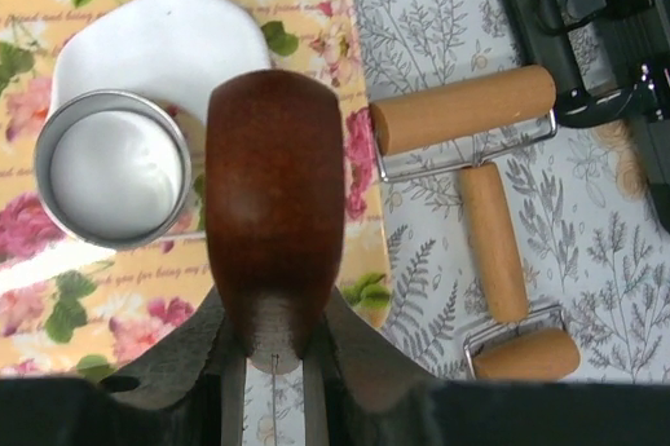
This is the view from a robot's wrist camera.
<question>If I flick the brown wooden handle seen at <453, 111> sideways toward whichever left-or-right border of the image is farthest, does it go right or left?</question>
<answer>left</answer>
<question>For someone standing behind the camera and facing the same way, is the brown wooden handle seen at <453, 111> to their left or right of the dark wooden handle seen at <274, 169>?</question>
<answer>right</answer>
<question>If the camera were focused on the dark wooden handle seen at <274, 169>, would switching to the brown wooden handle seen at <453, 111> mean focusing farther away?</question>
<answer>yes</answer>
